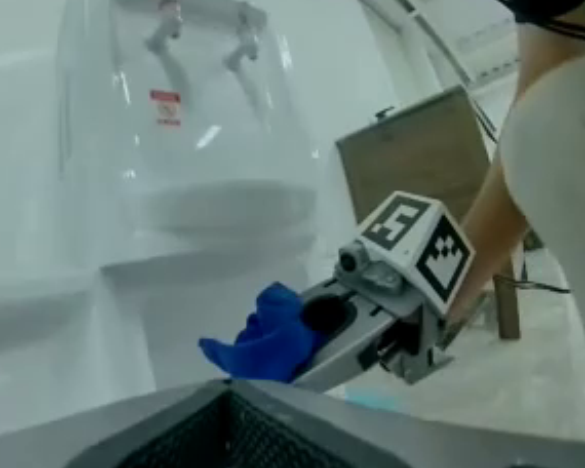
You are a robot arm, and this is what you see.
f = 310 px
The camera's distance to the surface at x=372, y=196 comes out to 104.1cm.
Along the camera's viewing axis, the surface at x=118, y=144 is 23.5cm out.
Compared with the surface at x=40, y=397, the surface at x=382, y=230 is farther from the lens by 11.3cm.
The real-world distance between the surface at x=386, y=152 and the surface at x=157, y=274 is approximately 90.9cm.
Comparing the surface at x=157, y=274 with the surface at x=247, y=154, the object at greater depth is the surface at x=247, y=154.
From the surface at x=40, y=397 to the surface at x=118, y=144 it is 21.3cm.
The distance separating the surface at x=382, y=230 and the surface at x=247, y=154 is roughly 18.7cm.
